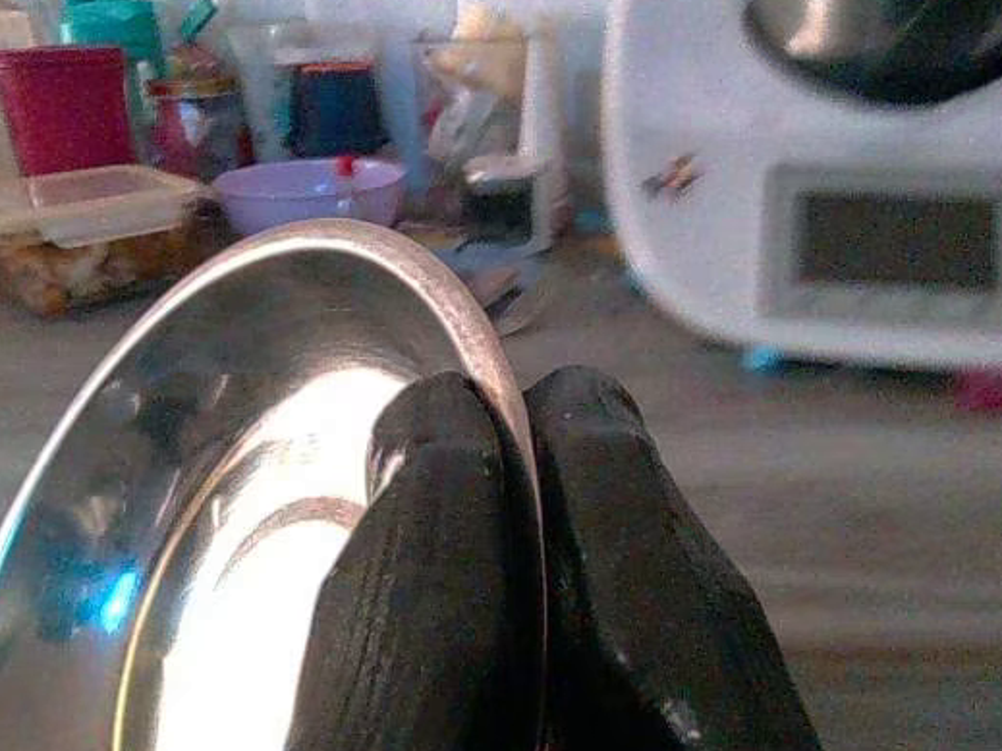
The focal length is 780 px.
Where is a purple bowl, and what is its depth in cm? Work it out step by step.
Pixel: (309, 195)
Opposite edges: (221, 201), (404, 188)
Size in the image = √((404 - 221)² + (201 - 188)²) = 183 px
True size ≈ 12.9 cm
Depth = focal length · true size / size in the image = 780 · 12.9 / 183 = 55.0 cm
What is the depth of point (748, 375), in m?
0.37
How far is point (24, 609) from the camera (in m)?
0.17
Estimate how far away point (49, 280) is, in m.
0.49
